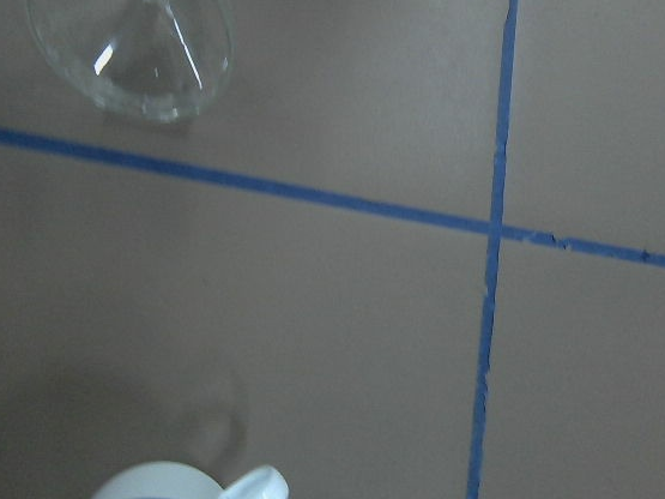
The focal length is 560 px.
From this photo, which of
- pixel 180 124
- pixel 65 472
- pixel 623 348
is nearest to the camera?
pixel 65 472

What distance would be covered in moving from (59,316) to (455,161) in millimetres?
284

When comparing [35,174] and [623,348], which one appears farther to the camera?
[623,348]

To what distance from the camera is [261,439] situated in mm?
356

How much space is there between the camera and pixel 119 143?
0.358 m

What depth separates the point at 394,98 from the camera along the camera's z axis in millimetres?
401

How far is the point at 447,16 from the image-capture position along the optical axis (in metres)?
0.419

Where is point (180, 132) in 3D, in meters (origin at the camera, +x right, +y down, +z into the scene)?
(-0.100, -0.077, 0.367)

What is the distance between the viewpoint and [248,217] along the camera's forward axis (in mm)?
370

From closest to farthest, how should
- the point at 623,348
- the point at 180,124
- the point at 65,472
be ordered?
1. the point at 65,472
2. the point at 180,124
3. the point at 623,348

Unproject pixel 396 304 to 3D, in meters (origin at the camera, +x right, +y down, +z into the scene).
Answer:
(0.044, 0.037, 0.384)

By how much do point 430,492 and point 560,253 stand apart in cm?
19.4

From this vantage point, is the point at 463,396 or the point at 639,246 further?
the point at 639,246

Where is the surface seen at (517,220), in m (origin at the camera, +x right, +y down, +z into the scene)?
(0.136, -0.022, 0.410)

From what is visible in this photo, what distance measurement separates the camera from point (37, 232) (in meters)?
0.342

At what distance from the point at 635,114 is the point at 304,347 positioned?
1.052ft

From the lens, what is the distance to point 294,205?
377 millimetres

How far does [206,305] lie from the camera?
1.174 feet

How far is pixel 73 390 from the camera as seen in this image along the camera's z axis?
1.103ft

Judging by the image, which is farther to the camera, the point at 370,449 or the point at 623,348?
the point at 623,348

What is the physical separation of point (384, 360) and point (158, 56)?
0.252m

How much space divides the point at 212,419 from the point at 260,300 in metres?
0.080

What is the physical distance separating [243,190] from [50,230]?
0.121 metres
